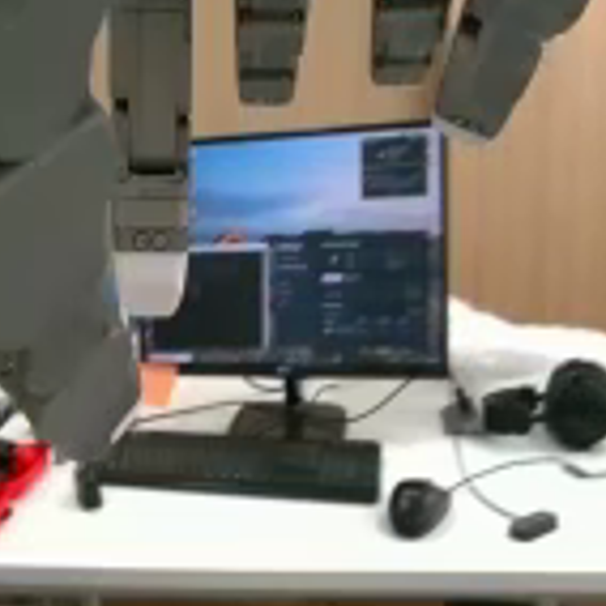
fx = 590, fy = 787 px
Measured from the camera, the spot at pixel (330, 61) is 2.72 meters away.
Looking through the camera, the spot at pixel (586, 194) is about 2.47 meters away.
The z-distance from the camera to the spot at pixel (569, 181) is 2.46 meters.
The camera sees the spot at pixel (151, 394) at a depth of 1.01 meters.
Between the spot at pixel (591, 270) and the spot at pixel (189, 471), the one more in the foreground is the spot at pixel (189, 471).
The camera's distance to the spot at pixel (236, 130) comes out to 2.77 meters.
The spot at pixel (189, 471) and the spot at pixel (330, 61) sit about 2.15 meters from each other.
